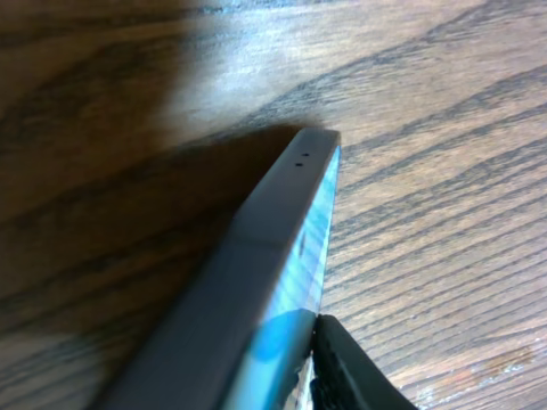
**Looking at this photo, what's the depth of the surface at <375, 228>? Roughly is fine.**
10 centimeters

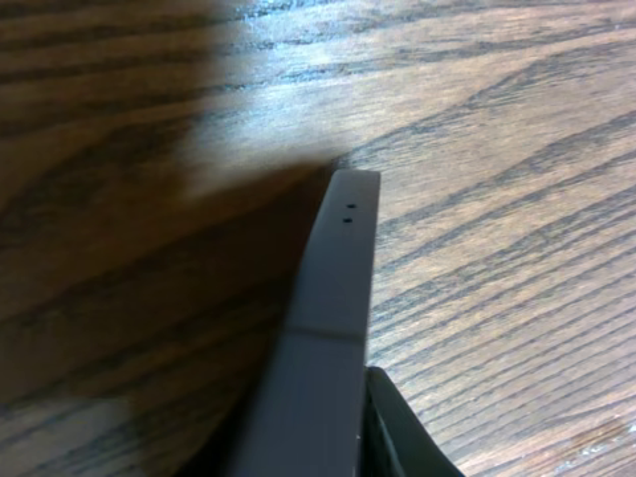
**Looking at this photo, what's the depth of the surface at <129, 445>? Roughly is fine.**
9 centimeters

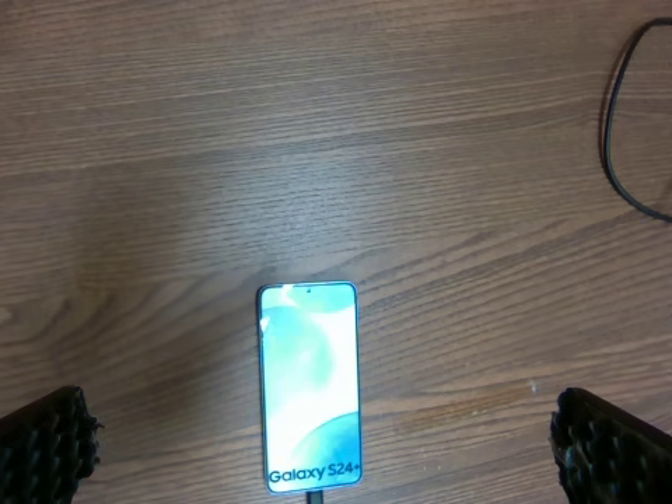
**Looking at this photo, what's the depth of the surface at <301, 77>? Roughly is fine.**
35 centimeters

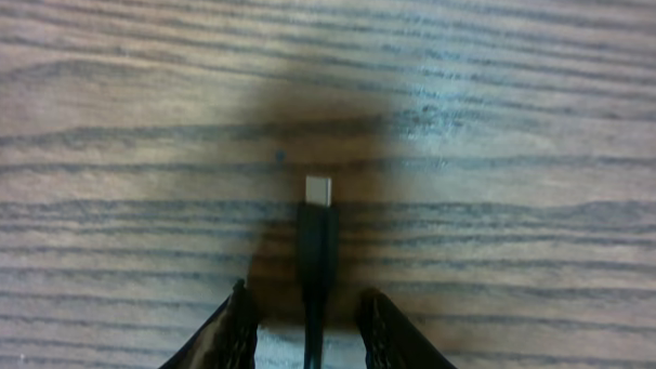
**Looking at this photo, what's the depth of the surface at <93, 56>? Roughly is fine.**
10 centimeters

